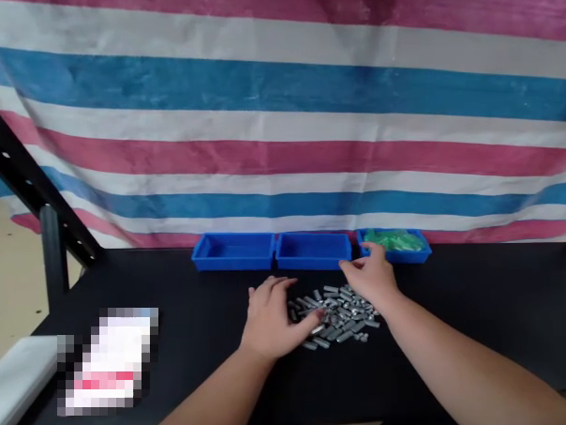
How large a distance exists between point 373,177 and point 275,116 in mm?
216

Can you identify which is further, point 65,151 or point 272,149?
point 65,151

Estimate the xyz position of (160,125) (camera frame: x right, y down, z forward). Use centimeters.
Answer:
(-16.1, -15.6, 43.9)

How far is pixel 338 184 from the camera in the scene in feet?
1.72

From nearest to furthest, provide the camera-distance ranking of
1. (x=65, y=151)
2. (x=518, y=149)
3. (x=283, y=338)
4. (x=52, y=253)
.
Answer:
(x=283, y=338)
(x=518, y=149)
(x=65, y=151)
(x=52, y=253)

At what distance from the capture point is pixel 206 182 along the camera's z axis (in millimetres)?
524

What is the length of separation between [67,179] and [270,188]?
402mm

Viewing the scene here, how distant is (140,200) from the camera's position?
0.57 m

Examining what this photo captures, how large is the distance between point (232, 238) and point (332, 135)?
1.169 ft

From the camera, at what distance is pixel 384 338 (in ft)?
1.43

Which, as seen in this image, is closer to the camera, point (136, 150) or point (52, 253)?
point (136, 150)

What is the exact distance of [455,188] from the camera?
519 mm

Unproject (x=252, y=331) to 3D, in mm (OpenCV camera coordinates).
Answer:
(-40, 224, 423)

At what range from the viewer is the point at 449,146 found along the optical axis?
0.47 m

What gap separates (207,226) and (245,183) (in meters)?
0.17

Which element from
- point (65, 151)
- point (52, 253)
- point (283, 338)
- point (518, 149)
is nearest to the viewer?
point (283, 338)

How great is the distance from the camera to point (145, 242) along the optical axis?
68.3 centimetres

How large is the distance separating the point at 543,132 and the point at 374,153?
0.29 m

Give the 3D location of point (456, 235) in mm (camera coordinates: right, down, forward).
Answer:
(412, 71, 635)

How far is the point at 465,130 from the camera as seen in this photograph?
44.8cm

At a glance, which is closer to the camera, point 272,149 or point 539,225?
point 272,149

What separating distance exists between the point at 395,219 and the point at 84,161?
1.844 feet

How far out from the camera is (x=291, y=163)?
48.8 cm
